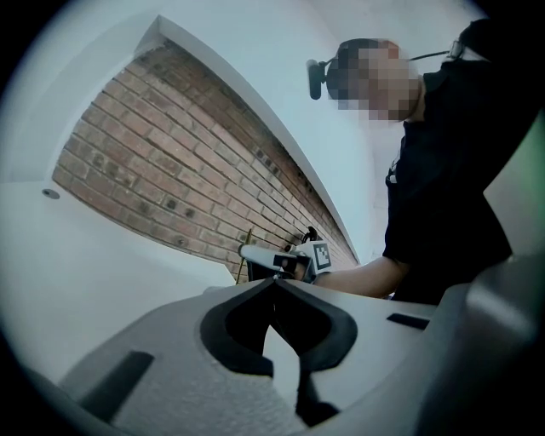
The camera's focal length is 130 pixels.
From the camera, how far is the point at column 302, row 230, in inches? The camera is 40.3 inches from the point at column 302, row 230.
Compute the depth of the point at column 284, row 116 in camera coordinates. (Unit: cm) Looks like 49.0 centimeters.
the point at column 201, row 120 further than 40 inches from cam nope
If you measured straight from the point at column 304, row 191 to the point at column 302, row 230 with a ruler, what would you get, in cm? Roughly 31.5 centimeters in a straight line.
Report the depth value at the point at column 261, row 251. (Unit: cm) Maybe 21.5 centimeters.
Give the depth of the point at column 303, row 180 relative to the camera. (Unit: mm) Depth: 900 millimeters.
